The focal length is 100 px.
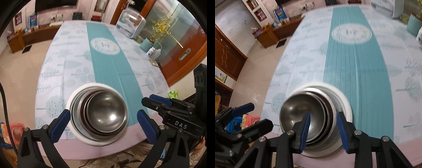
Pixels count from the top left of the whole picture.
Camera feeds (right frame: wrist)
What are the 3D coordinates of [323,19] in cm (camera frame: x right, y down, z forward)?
(2.7, -46.4, 57.2)

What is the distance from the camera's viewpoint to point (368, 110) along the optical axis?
236mm

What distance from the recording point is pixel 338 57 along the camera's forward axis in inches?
14.11

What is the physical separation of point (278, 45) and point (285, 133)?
96.22 inches

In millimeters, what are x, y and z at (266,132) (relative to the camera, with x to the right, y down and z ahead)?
(-68, 60, 98)

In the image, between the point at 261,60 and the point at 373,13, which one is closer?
the point at 373,13

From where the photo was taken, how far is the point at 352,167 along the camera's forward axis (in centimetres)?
17.3

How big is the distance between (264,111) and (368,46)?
51.4cm

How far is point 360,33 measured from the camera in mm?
395

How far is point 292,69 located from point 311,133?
0.29m

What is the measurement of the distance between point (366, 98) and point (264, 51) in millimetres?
2729

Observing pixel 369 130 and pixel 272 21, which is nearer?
pixel 369 130

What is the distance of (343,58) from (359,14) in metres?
0.47

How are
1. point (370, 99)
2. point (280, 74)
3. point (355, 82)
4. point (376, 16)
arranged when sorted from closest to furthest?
1. point (370, 99)
2. point (355, 82)
3. point (280, 74)
4. point (376, 16)

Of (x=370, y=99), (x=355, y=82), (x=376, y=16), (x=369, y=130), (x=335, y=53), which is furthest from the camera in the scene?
(x=376, y=16)

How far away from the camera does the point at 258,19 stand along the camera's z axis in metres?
1.80

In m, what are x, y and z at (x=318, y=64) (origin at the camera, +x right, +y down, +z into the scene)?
(-0.001, -0.075, 0.370)

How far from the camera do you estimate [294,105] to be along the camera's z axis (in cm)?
21.7

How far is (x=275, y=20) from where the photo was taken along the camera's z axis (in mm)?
1905

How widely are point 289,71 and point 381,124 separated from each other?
1.286 ft

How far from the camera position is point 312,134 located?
17.9 centimetres

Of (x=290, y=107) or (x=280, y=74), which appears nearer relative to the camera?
(x=290, y=107)

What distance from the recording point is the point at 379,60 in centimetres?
29.8
